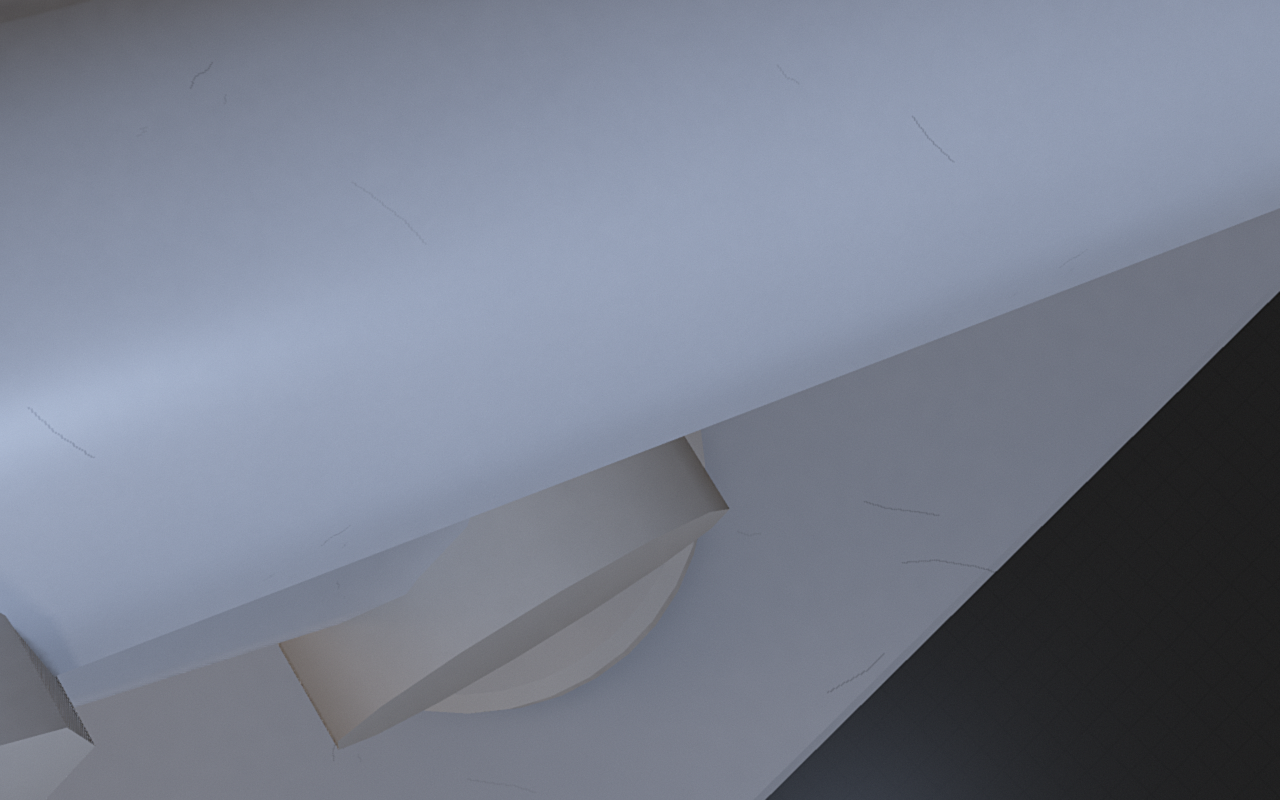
Looking at this photo, is the surface at 1154,358 or the surface at 439,46 farther from where the picture was taken?

surface at 1154,358

Compute the depth of the surface at 428,613 in camera coordinates. I need it in centimeters. Digits only.

29.5

In the actual world, the surface at 439,46 is how far from the surface at 66,717? I need it in centimeters. Digits only.

6.6

Say how far the surface at 413,601 is from the surface at 518,550. I need it in centimeters. Digits only.

1.8

I'm wondering how far the surface at 180,90 is from the surface at 1154,358. I need it in centimeters. Digits only.

33.0

Range to the surface at 66,717? I need it in centimeters. Digits only.

15.9

